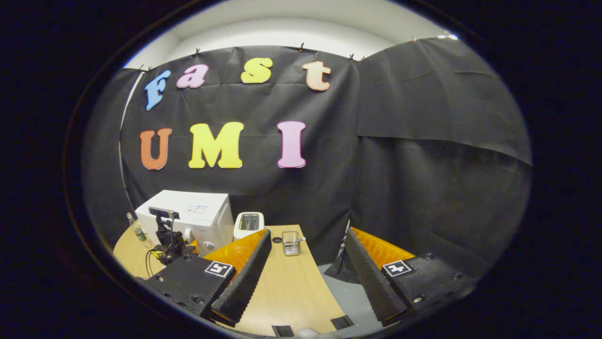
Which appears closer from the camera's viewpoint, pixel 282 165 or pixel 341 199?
pixel 282 165

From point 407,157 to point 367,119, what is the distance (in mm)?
415

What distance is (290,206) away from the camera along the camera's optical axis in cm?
95.0

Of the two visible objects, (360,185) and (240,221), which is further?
(360,185)

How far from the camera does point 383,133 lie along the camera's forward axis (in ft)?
2.510

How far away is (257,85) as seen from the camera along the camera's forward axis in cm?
77.4

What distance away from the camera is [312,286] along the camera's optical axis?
391 millimetres

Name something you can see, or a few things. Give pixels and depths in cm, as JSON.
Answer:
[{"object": "microwave oven", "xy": [197, 216], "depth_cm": 42.5}]

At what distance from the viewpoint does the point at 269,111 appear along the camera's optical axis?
830 mm

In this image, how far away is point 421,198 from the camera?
1.785ft

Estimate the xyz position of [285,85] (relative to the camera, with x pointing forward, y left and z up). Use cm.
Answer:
(82.1, 12.0, 64.8)

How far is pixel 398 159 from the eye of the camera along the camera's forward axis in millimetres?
687

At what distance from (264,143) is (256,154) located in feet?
0.275

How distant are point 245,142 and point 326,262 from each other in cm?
131.7

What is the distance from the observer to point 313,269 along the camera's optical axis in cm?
48.8

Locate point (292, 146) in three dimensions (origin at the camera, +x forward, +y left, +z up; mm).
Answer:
(884, 65, 184)

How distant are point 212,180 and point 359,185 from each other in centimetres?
96.6
